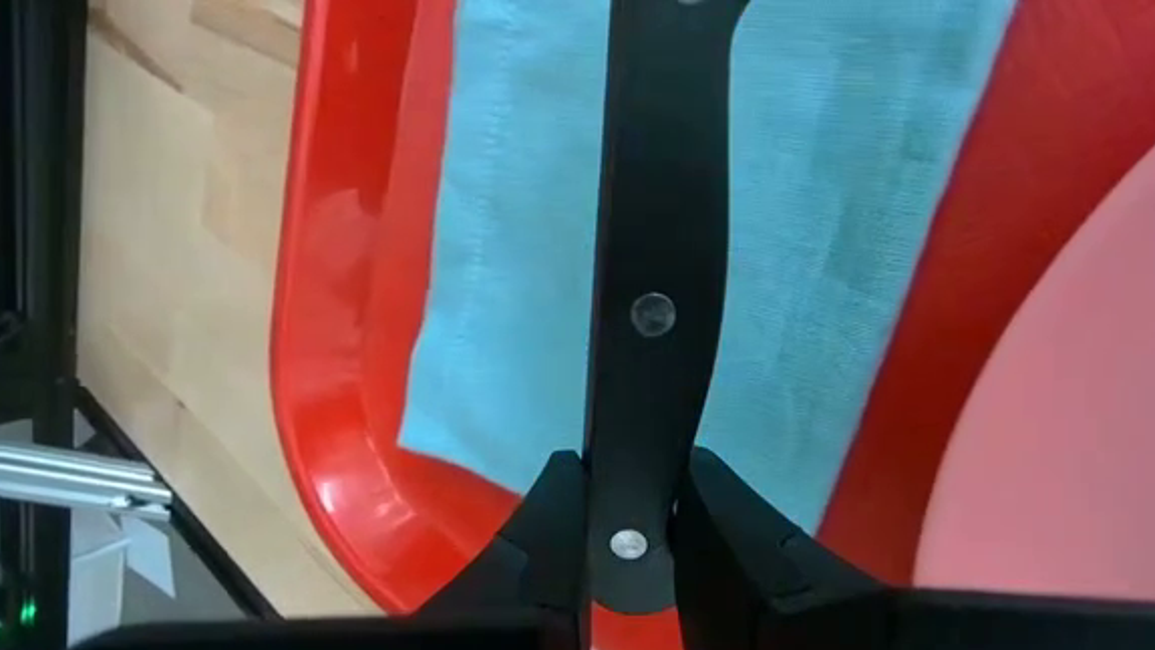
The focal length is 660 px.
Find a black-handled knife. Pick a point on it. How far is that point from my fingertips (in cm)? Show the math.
Where the fingertips would meet: pixel (625, 475), depth ≈ 10.9 cm
Black-handled knife: pixel (652, 240), depth ≈ 8.3 cm
Ahead = object depth − fingertip depth = 8.3 − 10.9 = -2.6 cm
Right of the fingertips ≈ 0.1 cm
Down from the fingertips ≈ -3.4 cm
Straight-line distance = √(ahead² + right² + down²) = √((-2.6)² + 0.1² + (-3.4)²) = 4.3 cm
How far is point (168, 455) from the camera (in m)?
0.311
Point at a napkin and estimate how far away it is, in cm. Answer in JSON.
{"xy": [510, 240], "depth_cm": 16.3}
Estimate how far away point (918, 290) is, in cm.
11.9
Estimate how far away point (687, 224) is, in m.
0.082
